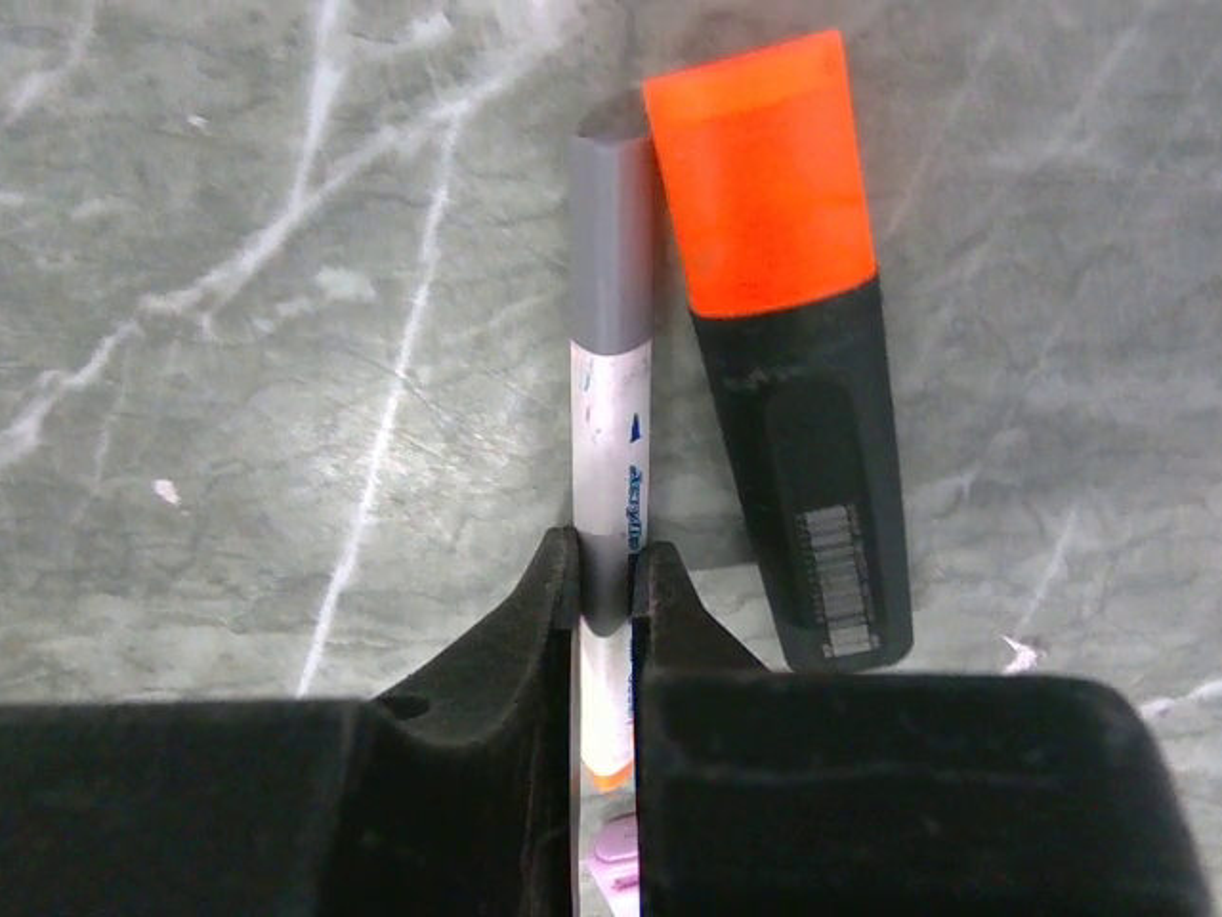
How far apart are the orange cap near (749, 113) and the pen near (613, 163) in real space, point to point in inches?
0.8 inches
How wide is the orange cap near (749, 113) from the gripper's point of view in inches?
1.0 inches
